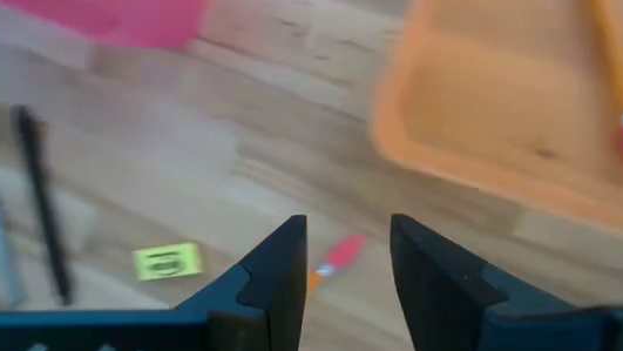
point (224, 61) distance from lens	237 millimetres.
point (32, 55) to point (255, 200) straight line	189 millimetres.
viewer distance to point (426, 69)	213 millimetres.
point (15, 59) to point (103, 236) dist	140 millimetres.
point (346, 42) vs point (103, 236) nearer	Point (346, 42).
point (346, 42) ↔ point (426, 69) distance	49 millimetres.
